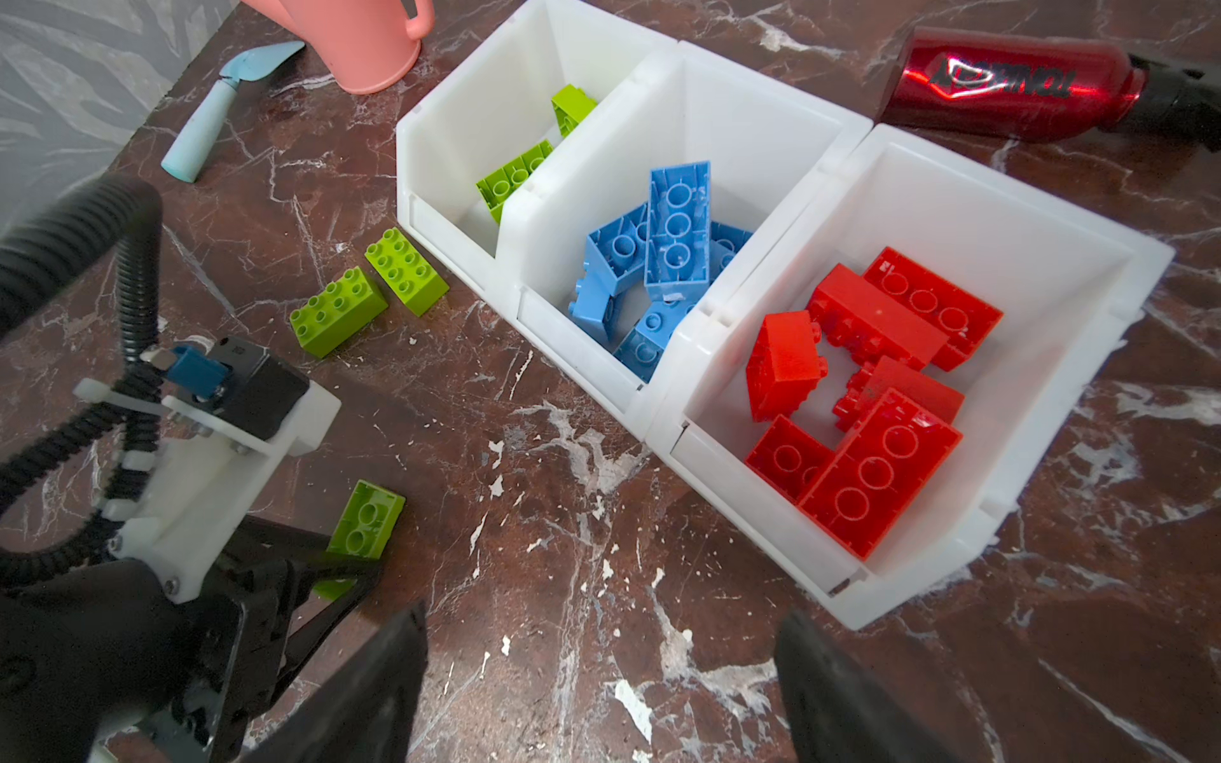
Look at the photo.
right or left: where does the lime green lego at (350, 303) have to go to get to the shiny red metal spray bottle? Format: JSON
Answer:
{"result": "right"}
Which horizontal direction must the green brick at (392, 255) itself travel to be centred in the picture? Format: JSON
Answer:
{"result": "right"}
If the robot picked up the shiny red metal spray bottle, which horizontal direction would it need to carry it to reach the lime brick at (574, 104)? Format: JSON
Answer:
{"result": "left"}
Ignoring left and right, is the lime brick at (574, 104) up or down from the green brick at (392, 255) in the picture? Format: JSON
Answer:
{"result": "up"}
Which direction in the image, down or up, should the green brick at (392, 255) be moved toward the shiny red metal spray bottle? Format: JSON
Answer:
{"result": "up"}
